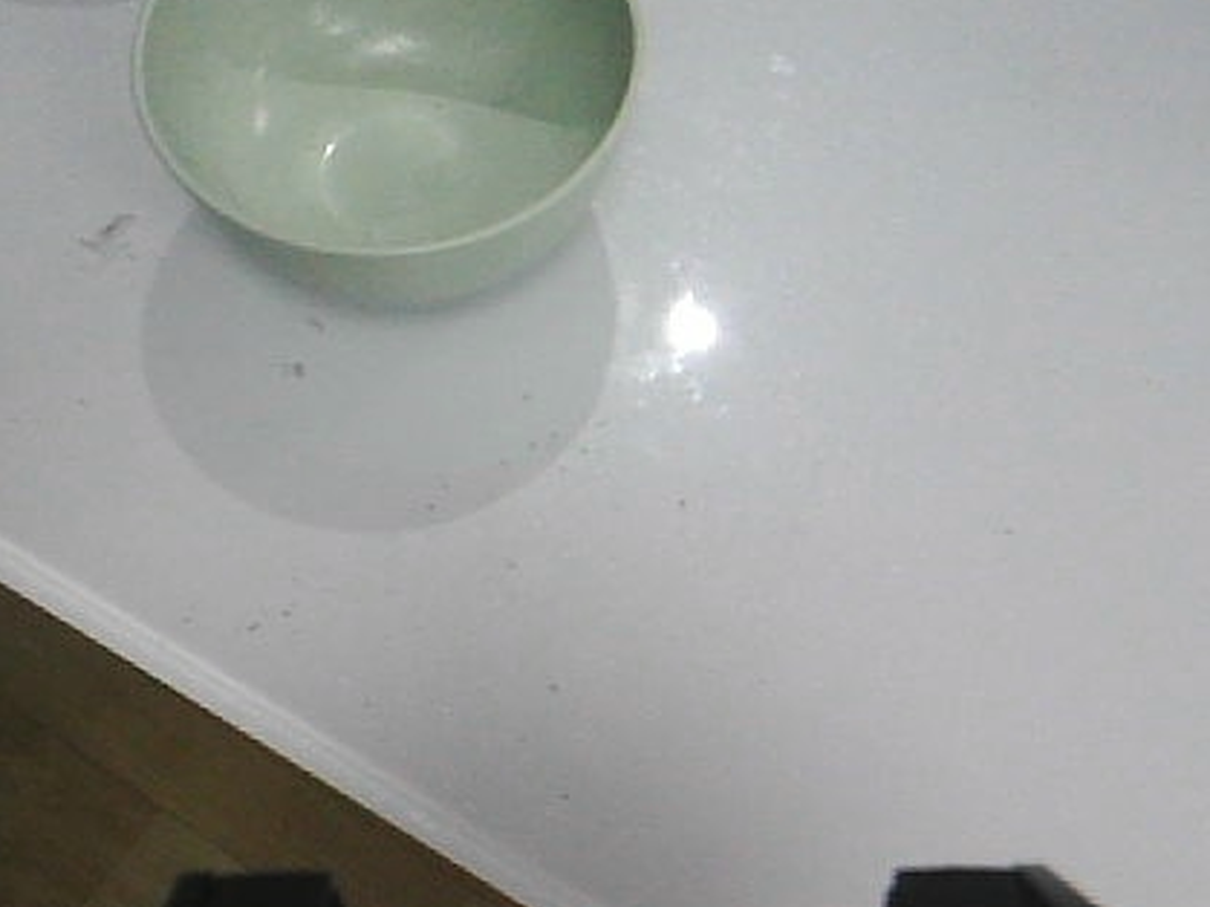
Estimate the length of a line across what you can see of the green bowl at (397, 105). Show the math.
Actual size ~ 12.6 cm
Edges: (142, 118), (619, 118)
Size in the image = 619 - 142 = 477 px
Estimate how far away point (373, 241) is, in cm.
42.4
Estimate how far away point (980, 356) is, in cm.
41.1
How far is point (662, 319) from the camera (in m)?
0.41
